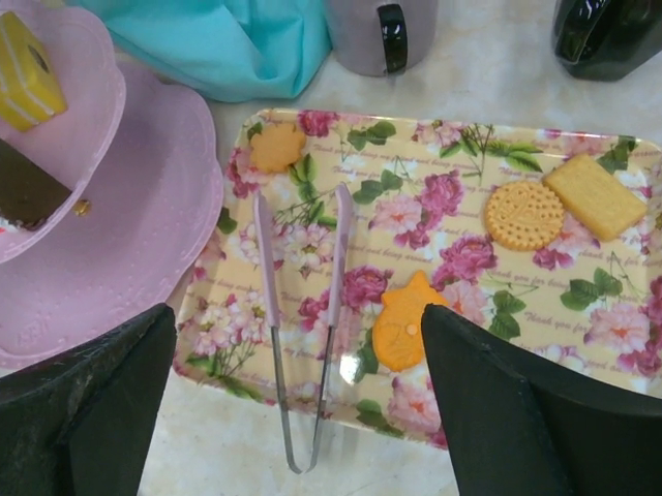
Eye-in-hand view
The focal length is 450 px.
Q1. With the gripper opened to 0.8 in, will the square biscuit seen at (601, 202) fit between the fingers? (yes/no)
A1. no

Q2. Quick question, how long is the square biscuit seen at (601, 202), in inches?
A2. 2.2

